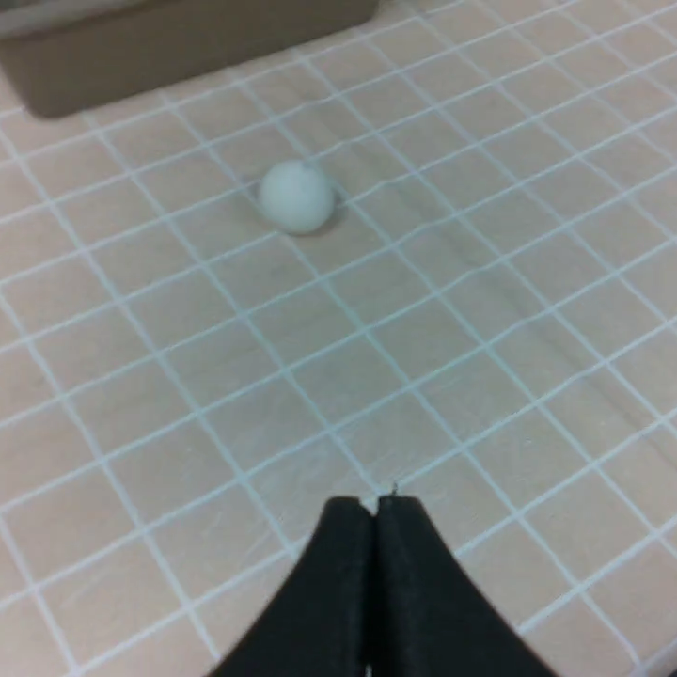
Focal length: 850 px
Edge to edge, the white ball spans 3.9 cm.
